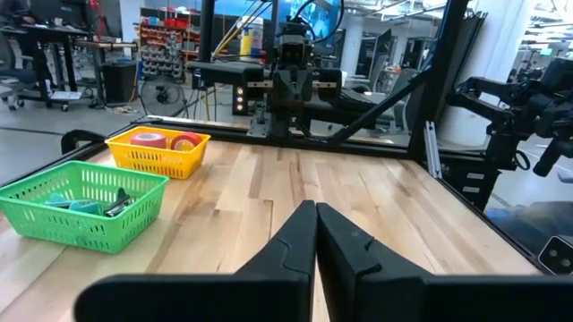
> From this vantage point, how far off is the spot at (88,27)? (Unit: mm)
3335 millimeters
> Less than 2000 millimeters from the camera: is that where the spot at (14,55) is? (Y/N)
N
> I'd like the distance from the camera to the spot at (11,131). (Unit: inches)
105.8 inches
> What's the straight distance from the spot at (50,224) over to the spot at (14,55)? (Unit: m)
4.303 meters
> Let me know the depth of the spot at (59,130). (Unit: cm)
281.8 centimeters
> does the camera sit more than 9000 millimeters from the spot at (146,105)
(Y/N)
N
